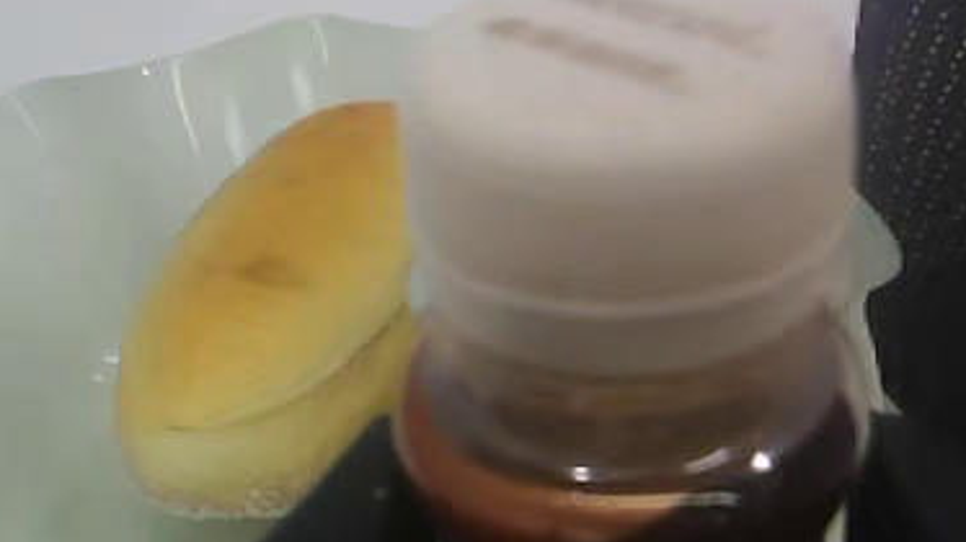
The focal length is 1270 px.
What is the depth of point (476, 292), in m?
0.089
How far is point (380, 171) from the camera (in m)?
0.263
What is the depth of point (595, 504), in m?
0.087
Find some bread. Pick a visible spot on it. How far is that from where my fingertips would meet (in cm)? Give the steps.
Where the fingertips would meet: pixel (641, 512), depth ≈ 12.0 cm
Bread: pixel (269, 336), depth ≈ 22.0 cm
Ahead = object depth - fingertip depth = 22.0 - 12.0 = 10.0 cm
Right of the fingertips ≈ -6.2 cm
Down from the fingertips ≈ -0.4 cm
Distance = √(ahead² + right² + down²) = √(10.0² + (-6.2)² + (-0.4)²) = 11.8 cm
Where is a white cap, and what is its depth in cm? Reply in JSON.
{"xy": [631, 148], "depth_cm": 8.5}
